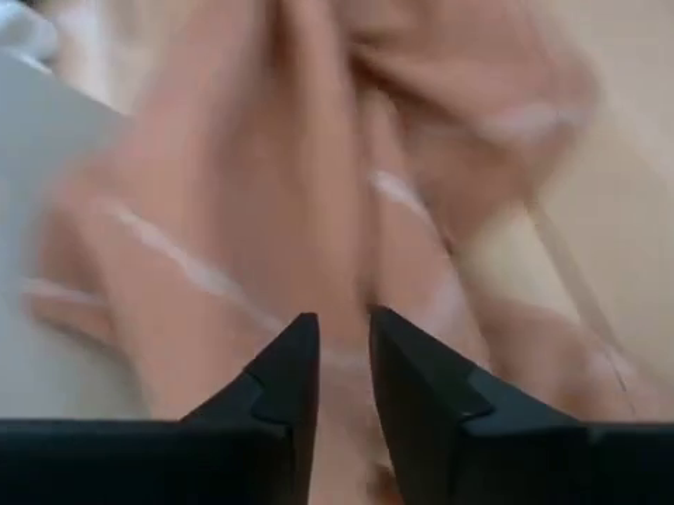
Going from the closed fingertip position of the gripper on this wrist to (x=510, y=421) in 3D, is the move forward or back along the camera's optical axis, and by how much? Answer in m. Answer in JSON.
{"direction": "back", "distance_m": 0.049}

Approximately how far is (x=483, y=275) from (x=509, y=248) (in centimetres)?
1.4

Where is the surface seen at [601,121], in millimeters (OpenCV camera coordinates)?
(101, -50, 182)

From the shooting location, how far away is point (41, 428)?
0.110ft

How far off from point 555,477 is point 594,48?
7.77 inches

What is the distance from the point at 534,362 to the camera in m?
0.17

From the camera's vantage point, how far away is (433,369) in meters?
0.08

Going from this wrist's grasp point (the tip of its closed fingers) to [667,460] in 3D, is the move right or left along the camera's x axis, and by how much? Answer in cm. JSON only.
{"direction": "right", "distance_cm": 2.4}

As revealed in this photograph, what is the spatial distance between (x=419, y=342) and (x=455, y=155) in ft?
0.44

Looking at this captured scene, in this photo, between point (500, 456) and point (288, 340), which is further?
point (288, 340)

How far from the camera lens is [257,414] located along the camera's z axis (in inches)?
2.35

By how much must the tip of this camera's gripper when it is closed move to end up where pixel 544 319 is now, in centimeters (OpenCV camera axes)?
(7.5, 0.5, 6.4)

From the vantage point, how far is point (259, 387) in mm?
67

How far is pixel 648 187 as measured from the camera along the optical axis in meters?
0.17

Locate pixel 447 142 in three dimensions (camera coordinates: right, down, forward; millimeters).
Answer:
(48, -49, 206)

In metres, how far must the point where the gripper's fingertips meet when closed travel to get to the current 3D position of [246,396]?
0.05

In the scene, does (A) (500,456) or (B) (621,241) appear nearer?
(A) (500,456)

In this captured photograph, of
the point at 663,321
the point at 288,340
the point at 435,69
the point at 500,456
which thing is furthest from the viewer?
the point at 435,69

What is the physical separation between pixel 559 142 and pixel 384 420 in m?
0.15

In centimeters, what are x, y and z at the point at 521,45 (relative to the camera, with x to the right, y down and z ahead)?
(7.9, -9.0, 20.3)

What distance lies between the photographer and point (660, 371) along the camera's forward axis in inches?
6.12

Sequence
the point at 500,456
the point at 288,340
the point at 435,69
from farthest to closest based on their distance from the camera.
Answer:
the point at 435,69, the point at 288,340, the point at 500,456

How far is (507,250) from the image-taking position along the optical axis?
185 millimetres

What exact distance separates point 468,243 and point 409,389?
0.413 feet

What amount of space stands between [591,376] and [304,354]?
12.7cm

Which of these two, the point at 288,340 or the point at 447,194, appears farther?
the point at 447,194

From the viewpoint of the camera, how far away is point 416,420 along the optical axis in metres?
0.07
